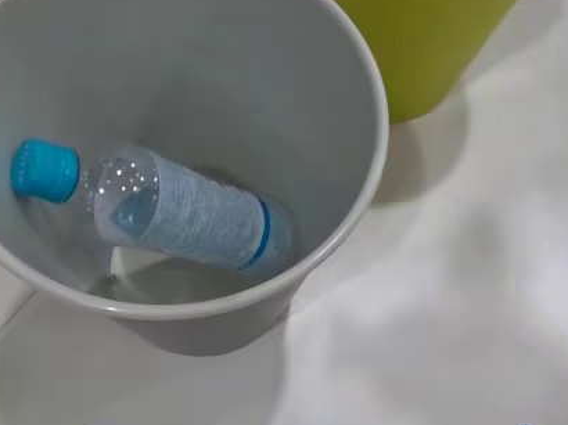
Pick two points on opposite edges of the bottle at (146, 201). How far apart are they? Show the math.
True size ≈ 18.0 cm
Edge pixels: (12, 177), (293, 228)
Apparent size = √((293 - 12)² + (228 - 177)²) = 286 px
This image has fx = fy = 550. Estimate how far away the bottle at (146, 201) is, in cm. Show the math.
Distance from the camera = focal length · true size / apparent size = 550 · 18.0 / 286 = 34.6 cm
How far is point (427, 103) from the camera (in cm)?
51.8
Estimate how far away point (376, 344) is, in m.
0.463
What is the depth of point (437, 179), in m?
0.519
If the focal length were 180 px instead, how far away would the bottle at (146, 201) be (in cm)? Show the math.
Distance from the camera = focal length · true size / apparent size = 180 · 18.0 / 286 = 11.3 cm
